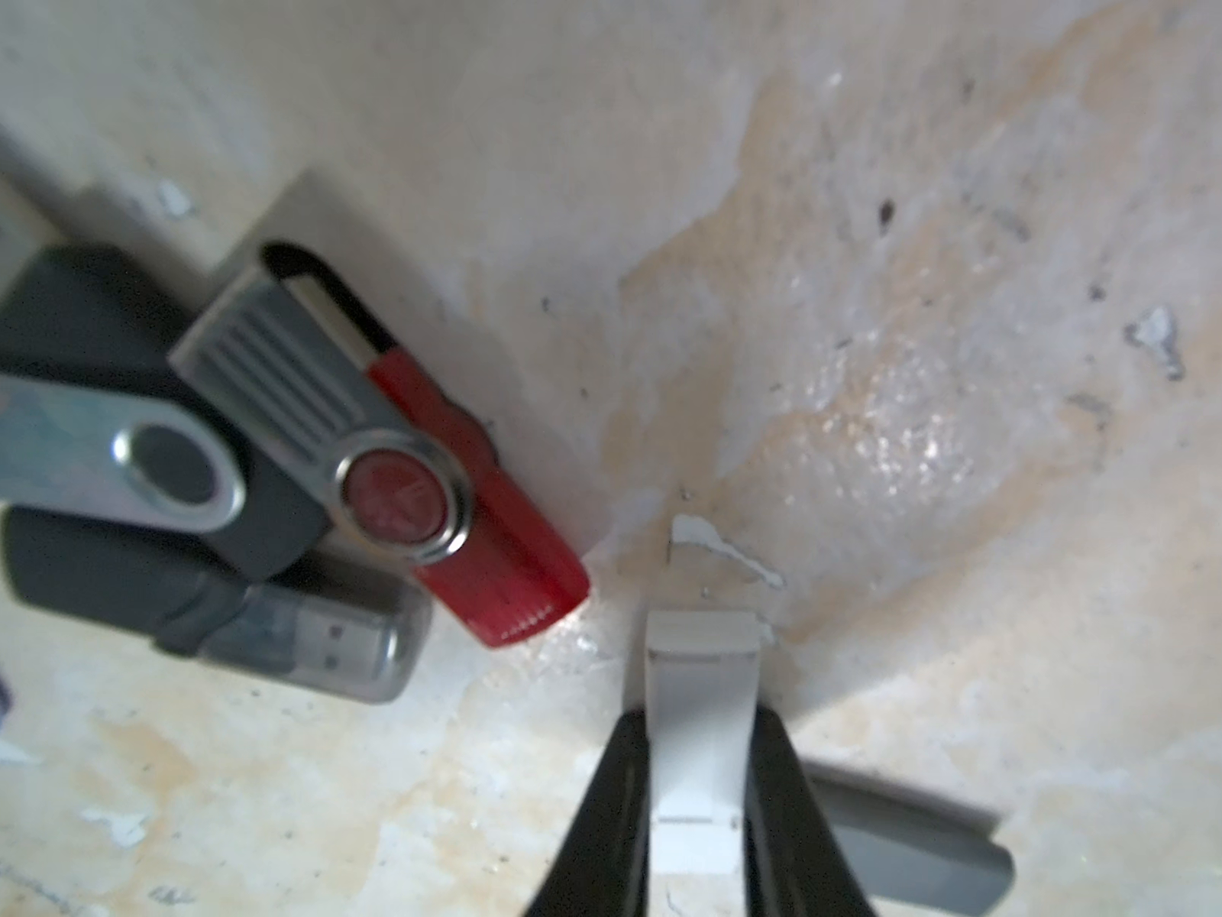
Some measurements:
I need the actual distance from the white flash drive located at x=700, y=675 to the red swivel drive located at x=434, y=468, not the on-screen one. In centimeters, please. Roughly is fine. 5 centimeters
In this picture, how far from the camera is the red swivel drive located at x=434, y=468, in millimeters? 64 millimeters
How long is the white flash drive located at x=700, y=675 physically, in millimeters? 46 millimeters
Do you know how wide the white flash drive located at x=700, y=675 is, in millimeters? 17 millimeters
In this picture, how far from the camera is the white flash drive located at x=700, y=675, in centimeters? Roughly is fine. 8 centimeters
